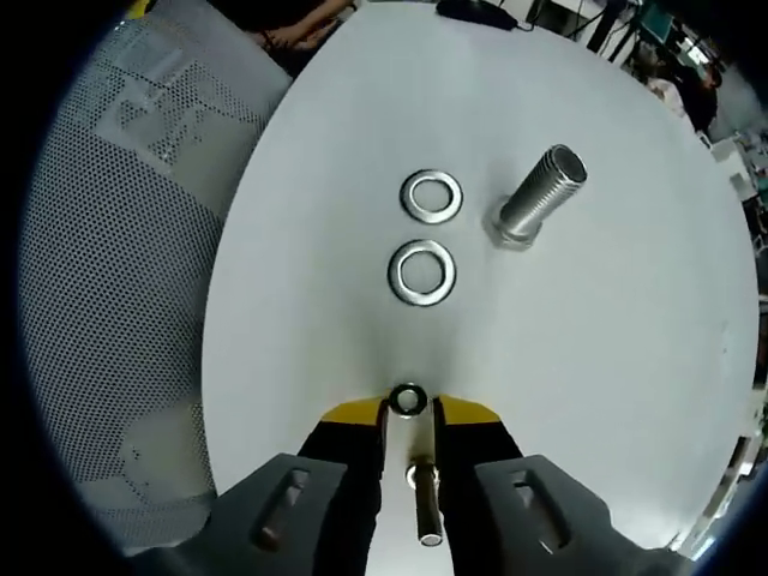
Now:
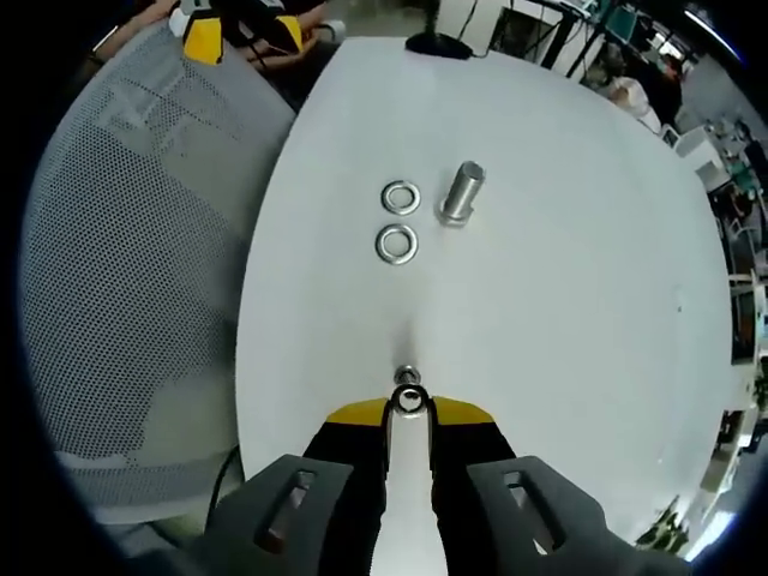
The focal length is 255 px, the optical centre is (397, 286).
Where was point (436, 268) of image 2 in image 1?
[481, 309]
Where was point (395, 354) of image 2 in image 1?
[411, 432]
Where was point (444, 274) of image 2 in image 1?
[493, 319]
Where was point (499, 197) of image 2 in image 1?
[567, 204]
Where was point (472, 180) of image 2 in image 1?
[565, 180]
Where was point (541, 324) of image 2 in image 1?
[603, 385]
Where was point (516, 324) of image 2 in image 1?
[576, 388]
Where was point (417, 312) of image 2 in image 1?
[448, 376]
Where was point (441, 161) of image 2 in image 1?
[489, 145]
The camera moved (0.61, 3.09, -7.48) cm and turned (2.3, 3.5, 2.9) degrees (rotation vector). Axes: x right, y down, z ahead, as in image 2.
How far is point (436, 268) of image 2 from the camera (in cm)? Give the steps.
Same point in image 1: (481, 309)
Lens distortion: small
Corrected for the turn = (481, 309) rotated by (-2.3, -3.5, -2.9) degrees = (466, 315)
Parallax in y = 315 − 268 = 47 px
Pixels from centre = 315 − 286 = 29 px
Depth = (focal length × move down − pixels from centre × move ahead) ÷ parallax = (255 × 3.09 − 29 × (-7.48)) ÷ 47 = (787.95 − (-216.92)) ÷ 47 = 1004.87 ÷ 47 = 21.4 cm
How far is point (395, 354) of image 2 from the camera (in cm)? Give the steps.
Same point in image 1: (411, 432)
Lens distortion: too large to triangulate
Estimated depth ≈ 19.4 cm
